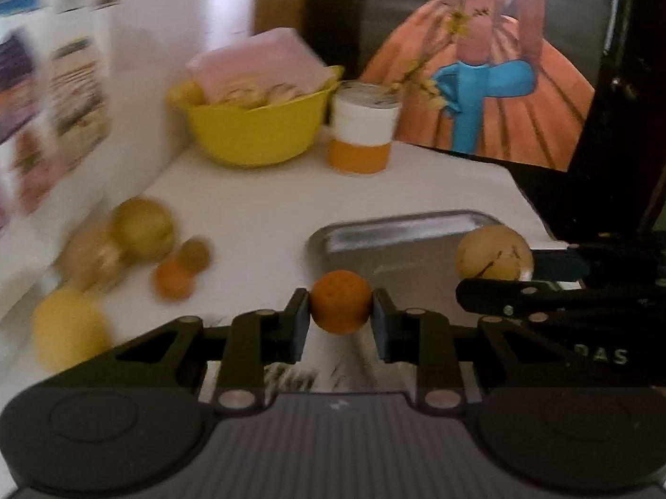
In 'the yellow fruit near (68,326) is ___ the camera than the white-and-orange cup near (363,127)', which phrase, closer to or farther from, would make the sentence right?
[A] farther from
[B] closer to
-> [B] closer to
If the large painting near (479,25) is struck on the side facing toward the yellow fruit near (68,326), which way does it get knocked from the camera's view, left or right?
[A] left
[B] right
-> [B] right
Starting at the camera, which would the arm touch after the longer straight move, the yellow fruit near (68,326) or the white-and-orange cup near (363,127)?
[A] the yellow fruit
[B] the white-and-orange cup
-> [B] the white-and-orange cup
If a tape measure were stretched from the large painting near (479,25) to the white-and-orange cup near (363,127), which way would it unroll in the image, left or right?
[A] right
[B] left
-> [B] left
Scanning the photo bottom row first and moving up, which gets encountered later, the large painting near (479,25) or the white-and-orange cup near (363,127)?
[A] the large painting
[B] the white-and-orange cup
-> [A] the large painting
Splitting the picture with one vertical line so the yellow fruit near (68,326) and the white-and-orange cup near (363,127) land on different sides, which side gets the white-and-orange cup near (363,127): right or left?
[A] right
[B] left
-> [A] right
